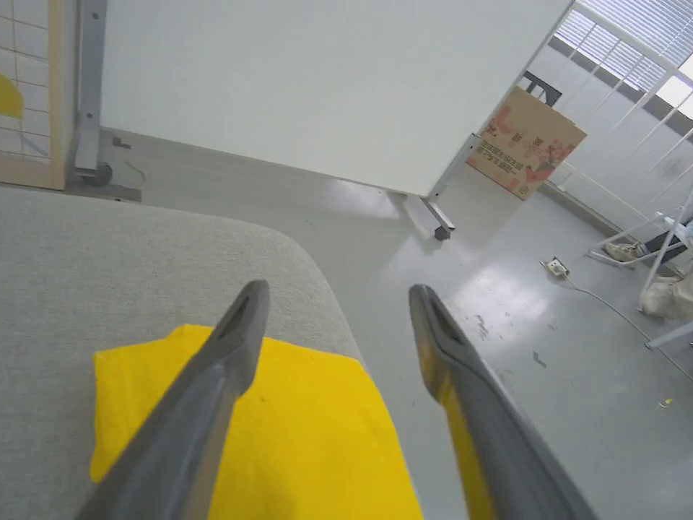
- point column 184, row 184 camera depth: 3 feet
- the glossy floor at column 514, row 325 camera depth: 4 feet
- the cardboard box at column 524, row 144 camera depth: 7 feet
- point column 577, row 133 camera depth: 7 feet
